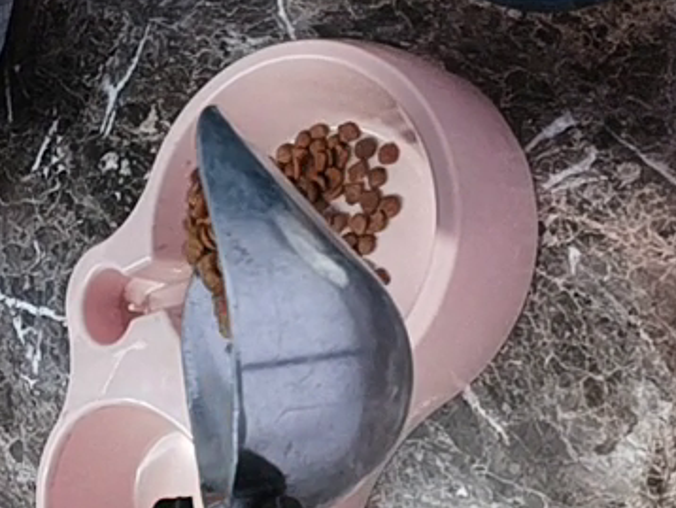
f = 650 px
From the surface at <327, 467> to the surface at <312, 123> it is 191 millimeters.
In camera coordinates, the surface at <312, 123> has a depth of 267 millimeters.
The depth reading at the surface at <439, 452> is 244 millimeters.
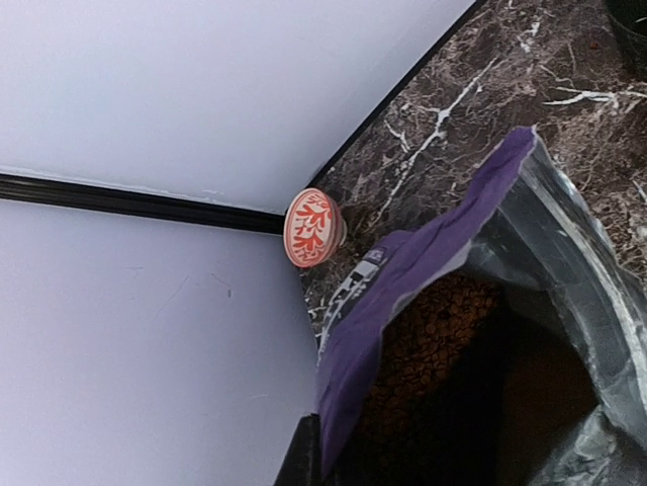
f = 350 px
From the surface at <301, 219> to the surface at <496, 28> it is 392 millimeters.
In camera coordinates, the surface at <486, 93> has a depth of 340 millimeters.
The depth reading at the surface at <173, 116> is 437 millimeters.
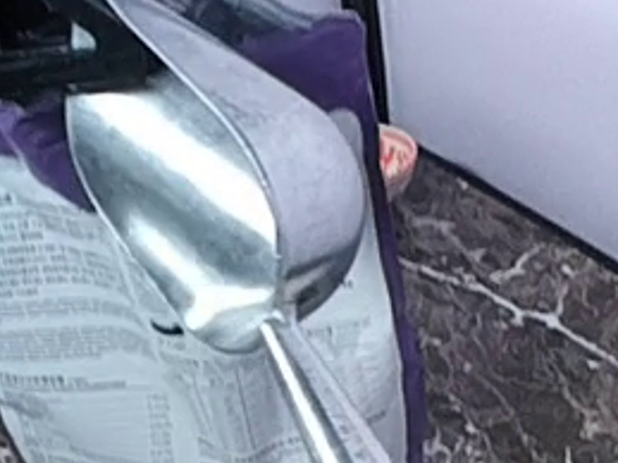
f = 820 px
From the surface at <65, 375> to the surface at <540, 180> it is 510 millimeters.
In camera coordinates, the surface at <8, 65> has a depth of 215 millimeters.
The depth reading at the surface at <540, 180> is 759 millimeters.
